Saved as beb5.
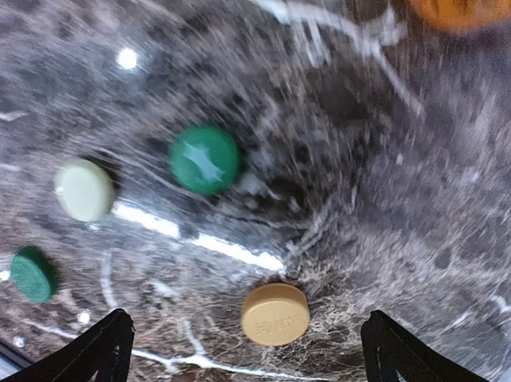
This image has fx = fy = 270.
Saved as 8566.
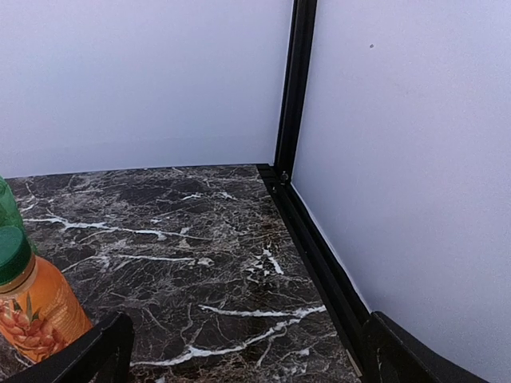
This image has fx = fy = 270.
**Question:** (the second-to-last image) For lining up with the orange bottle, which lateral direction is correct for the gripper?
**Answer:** Right

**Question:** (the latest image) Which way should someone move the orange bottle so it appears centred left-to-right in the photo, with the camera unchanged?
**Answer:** Right

